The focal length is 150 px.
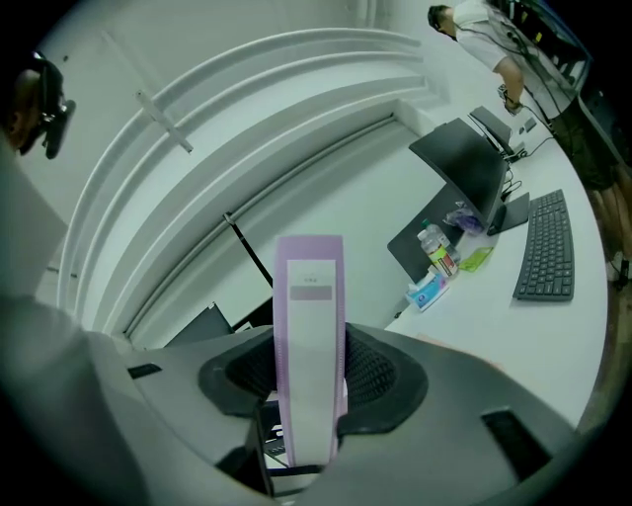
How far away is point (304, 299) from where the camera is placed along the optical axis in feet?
0.264

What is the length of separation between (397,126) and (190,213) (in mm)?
1853

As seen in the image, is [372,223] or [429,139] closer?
[429,139]

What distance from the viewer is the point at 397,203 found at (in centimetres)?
88.6

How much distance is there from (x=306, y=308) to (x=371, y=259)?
81.4cm

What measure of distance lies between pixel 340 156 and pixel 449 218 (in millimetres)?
837

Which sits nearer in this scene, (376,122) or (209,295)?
(209,295)

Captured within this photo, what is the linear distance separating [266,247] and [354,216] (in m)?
0.568

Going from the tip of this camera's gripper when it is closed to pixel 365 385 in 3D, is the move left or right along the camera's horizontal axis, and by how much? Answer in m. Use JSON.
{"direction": "right", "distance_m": 0.034}

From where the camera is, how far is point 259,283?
84.0cm

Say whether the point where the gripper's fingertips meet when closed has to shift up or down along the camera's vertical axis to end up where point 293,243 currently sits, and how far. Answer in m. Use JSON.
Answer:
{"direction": "up", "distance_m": 0.057}

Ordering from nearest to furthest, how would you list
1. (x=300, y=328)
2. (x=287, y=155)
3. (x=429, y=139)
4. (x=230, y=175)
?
(x=300, y=328), (x=429, y=139), (x=230, y=175), (x=287, y=155)

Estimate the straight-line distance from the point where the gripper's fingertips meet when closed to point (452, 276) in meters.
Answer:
0.584

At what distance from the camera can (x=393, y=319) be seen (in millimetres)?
740

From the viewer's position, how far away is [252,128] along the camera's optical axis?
740 millimetres

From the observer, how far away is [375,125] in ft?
3.411

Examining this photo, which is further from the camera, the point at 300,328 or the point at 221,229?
the point at 221,229

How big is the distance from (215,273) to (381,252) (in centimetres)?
104.5

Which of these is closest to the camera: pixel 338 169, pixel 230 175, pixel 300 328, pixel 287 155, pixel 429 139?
pixel 300 328

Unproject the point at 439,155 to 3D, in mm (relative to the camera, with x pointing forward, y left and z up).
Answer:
(324, -378, 284)

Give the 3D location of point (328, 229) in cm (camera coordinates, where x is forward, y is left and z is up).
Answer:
(87.7, -8.3, 12.1)

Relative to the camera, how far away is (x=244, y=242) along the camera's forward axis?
2.978 ft

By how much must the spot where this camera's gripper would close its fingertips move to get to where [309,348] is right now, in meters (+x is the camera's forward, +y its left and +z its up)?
(-0.032, -0.004, -0.002)

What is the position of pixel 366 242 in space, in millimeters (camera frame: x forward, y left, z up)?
(845, -308, 44)

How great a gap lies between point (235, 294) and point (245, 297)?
7.2cm

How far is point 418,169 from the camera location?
94.1 centimetres

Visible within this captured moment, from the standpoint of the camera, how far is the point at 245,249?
2.910 feet
